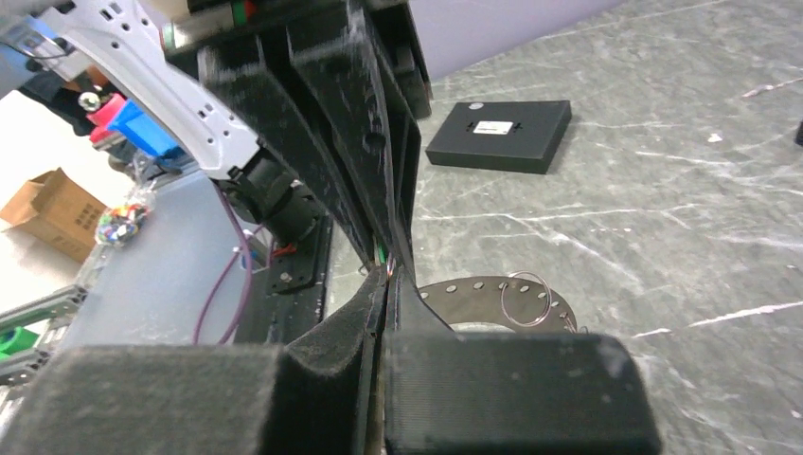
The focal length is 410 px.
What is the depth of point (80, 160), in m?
2.506
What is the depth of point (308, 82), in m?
0.121
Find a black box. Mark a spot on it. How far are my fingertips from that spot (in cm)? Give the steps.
Where the fingertips would meet: at (393, 277), depth ≈ 14.9 cm
Black box: at (500, 136), depth ≈ 49.9 cm
Forward = object depth − fingertip depth = 49.9 − 14.9 = 35.0 cm
Right of the fingertips ≈ 11.7 cm
Down from the fingertips ≈ -12.6 cm
Straight-line distance = √(forward² + right² + down²) = √(35.0² + 11.7² + (-12.6)²) = 39.0 cm
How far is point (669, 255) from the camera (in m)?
0.350
